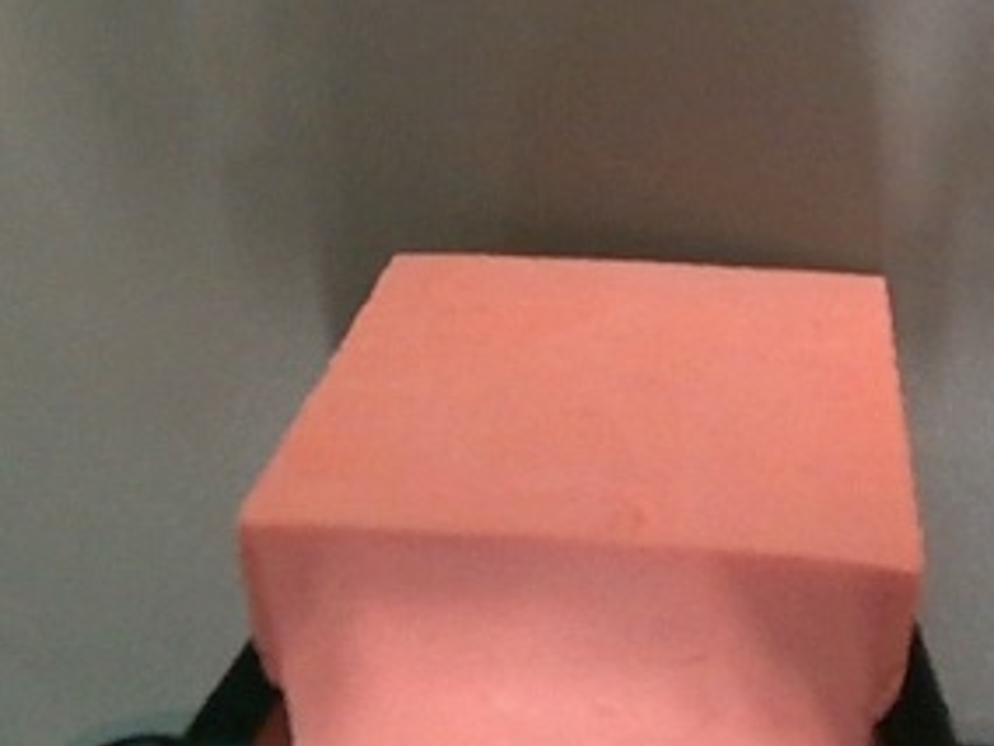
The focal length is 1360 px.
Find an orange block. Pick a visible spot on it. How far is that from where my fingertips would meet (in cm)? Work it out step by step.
Where the fingertips would meet: pixel (597, 692), depth ≈ 16.4 cm
Orange block: pixel (582, 530), depth ≈ 11.6 cm
Ahead = object depth - fingertip depth = 11.6 - 16.4 = -4.8 cm
Right of the fingertips ≈ 0.2 cm
Down from the fingertips ≈ -3.2 cm
Straight-line distance = sqrt(ahead^2 + right^2 + down^2) = sqrt((-4.8)^2 + 0.2^2 + (-3.2)^2) = 5.8 cm
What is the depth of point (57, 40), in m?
0.187
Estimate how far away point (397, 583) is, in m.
0.118
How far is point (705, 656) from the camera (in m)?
0.118
